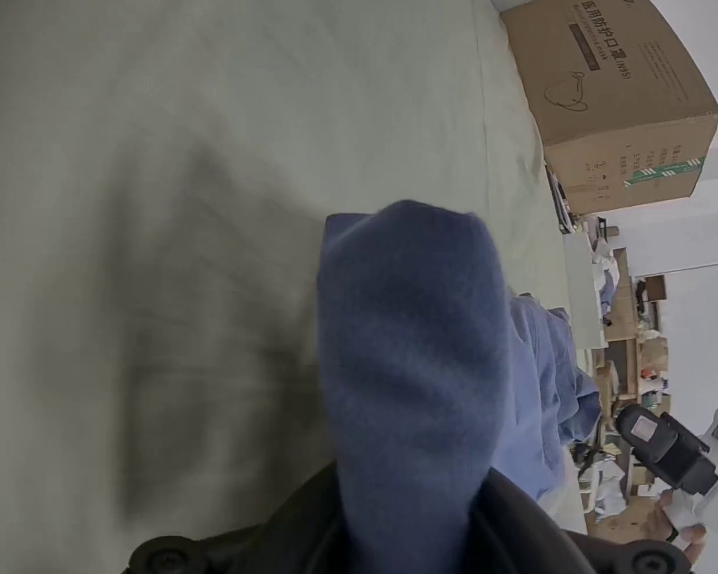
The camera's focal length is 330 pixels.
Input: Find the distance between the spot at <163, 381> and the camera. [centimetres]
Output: 7.4 centimetres
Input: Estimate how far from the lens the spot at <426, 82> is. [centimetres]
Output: 21.1 centimetres
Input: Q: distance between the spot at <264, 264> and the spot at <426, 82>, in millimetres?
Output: 197 millimetres
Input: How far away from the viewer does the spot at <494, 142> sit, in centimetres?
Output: 32.0 centimetres
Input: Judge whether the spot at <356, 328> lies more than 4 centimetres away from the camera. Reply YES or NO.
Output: YES
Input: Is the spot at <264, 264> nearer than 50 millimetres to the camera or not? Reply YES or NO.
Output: NO
